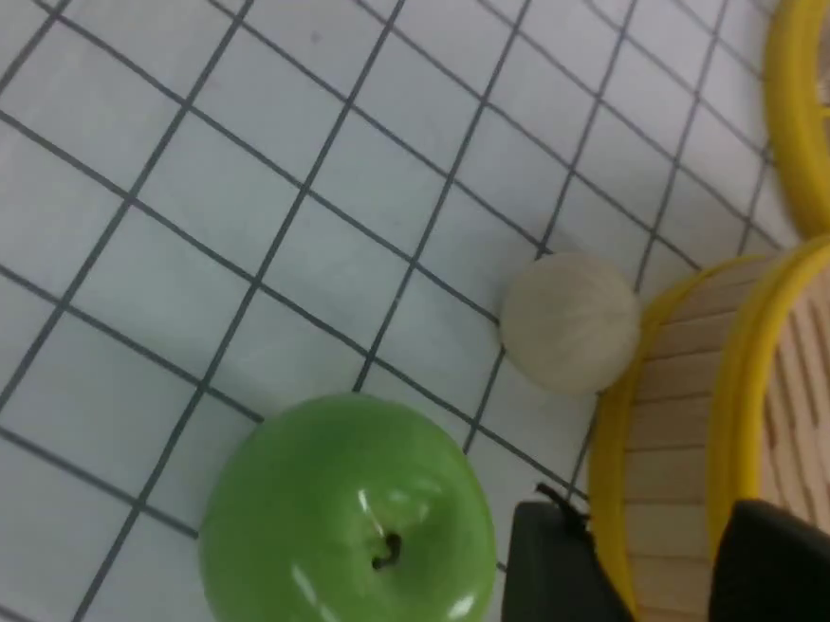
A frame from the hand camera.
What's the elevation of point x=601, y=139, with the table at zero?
~0.0 centimetres
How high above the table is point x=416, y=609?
~6.7 centimetres
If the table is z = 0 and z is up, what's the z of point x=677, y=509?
~3.9 centimetres
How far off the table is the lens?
~24.8 centimetres
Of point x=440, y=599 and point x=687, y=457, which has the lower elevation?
point x=687, y=457
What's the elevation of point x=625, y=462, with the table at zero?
~1.6 centimetres
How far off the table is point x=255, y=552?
~5.1 centimetres
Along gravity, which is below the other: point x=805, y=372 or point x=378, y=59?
point x=378, y=59
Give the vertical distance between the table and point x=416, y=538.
~6.6 centimetres
